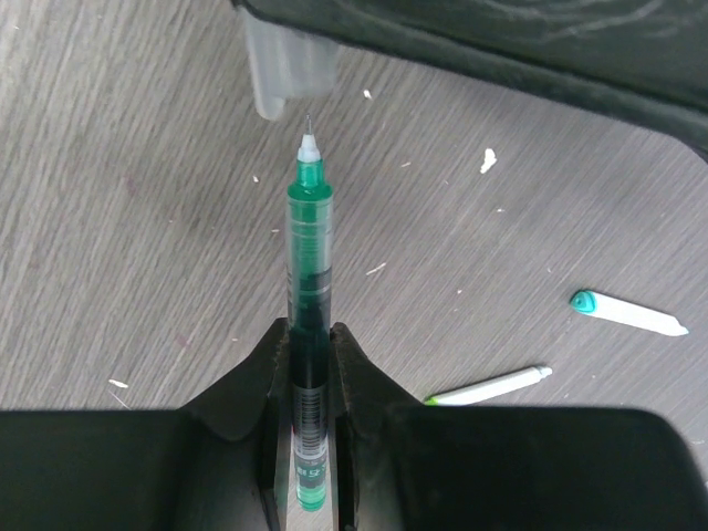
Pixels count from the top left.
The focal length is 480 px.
distance from camera to point column 501, row 222 (mm)? A rough figure will do. Format: JSON
Answer: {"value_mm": 224}
How far does point column 303, row 371 lie from the point of view of this shot (mm)? A rough figure will do. Format: JSON
Answer: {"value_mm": 113}
what is distance of point column 409, row 325 to the camera
Give it in mm. A rough figure will do. Format: JSON
Answer: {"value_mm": 242}
Which is further into the scene, point column 407, row 252 or point column 409, row 372? Format: JSON
Answer: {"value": "point column 409, row 372"}
What is the depth value of point column 309, row 113 (mm)? A rough figure will do. Format: JSON
Answer: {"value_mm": 165}
what depth is point column 147, row 190 at
Give it in mm. A rough figure will do. Format: JSON
Answer: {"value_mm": 160}
How far is point column 147, row 190 to point column 409, row 372 (mm)? A rough figure will do. Format: JSON
Answer: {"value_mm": 167}
